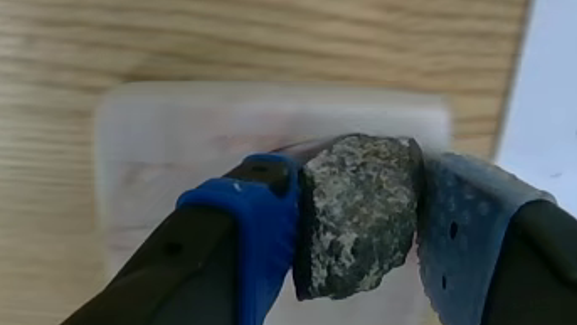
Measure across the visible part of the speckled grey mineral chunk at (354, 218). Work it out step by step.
True size: about 2.2 cm
Opposite edges: (301, 214), (415, 224)
Size in the image = sqrt((415 - 301)^2 + (224 - 214)^2) = 114 px
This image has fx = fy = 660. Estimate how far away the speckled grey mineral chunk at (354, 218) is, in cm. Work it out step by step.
Depth = focal length * true size / size in the image = 660 * 2.2 / 114 = 12.7 cm
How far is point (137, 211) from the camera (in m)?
0.115
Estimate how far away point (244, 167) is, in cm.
11.0
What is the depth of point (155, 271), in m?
0.096
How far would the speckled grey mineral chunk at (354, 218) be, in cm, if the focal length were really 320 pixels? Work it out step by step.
Depth = focal length * true size / size in the image = 320 * 2.2 / 114 = 6.2 cm
